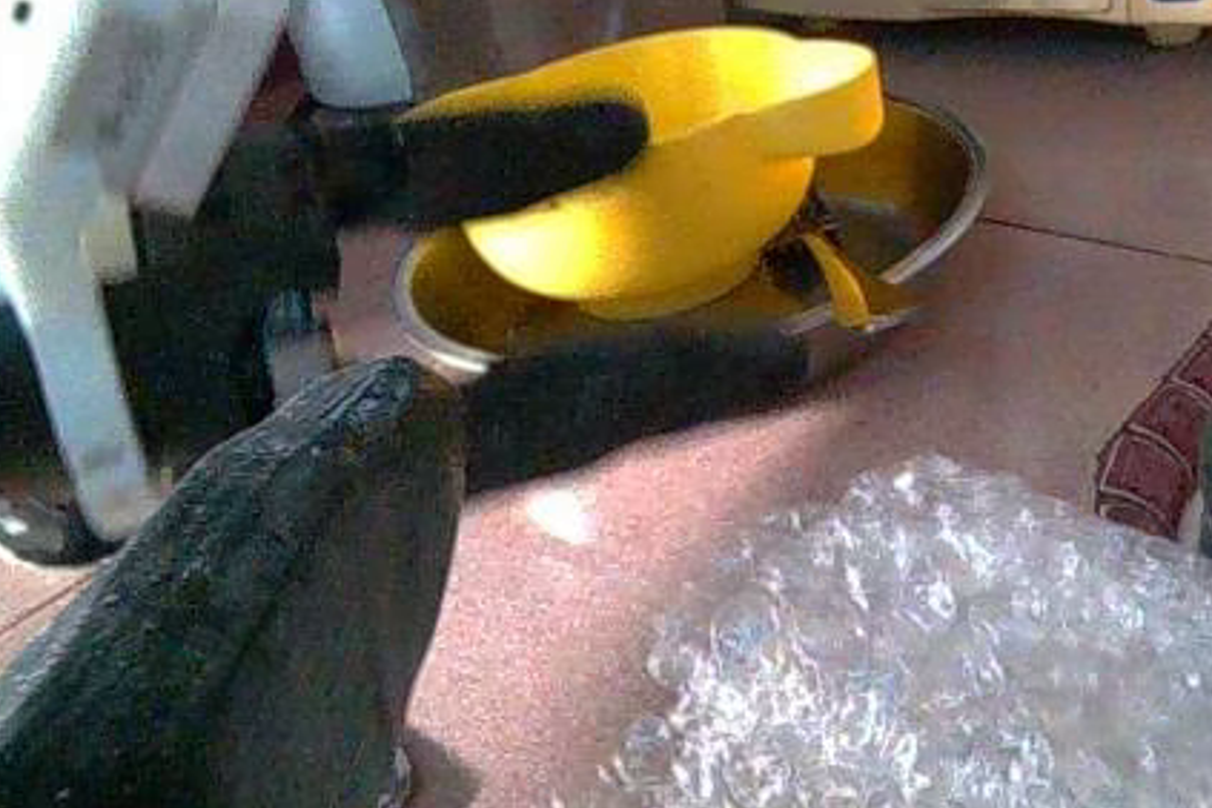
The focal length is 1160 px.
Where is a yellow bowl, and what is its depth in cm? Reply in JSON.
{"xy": [651, 262], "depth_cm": 28.3}
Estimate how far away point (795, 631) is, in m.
0.17
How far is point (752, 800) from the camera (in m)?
0.15
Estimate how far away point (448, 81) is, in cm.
45.9
